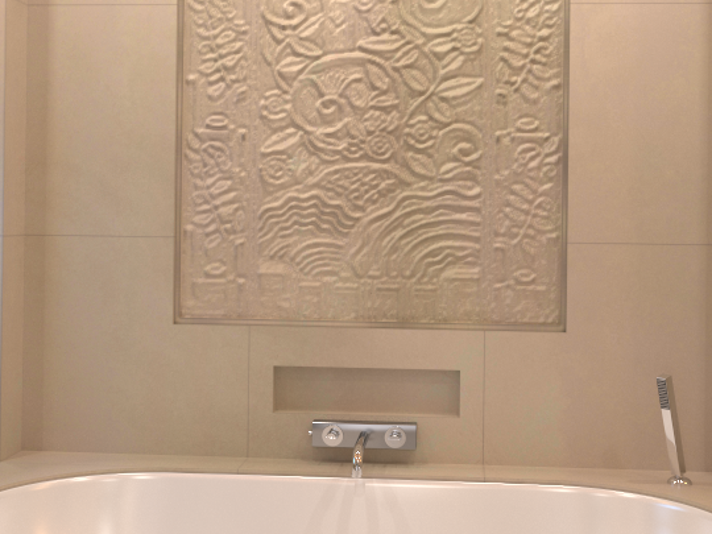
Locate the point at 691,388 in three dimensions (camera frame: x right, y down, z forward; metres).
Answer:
(0.89, 0.32, 3.11)

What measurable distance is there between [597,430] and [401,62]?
44.1 inches

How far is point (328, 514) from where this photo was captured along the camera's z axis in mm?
3024

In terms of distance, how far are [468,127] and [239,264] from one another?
2.41 feet

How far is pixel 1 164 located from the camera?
122 inches

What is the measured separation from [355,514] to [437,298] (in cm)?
61

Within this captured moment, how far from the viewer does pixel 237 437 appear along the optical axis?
10.6 ft

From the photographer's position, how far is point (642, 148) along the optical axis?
122 inches

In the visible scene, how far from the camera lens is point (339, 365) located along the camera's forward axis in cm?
320

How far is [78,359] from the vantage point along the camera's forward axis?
326 centimetres

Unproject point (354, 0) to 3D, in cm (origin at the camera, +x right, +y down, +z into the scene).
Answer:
(-1, -73, 317)

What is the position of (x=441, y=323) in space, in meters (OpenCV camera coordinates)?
(0.23, 0.15, 3.18)

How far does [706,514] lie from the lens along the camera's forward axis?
2749mm

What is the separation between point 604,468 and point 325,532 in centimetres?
76

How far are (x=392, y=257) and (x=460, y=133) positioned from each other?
39 cm

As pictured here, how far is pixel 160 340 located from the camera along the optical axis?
3236mm

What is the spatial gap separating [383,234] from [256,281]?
1.23 ft

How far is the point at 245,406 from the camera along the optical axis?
10.6 feet
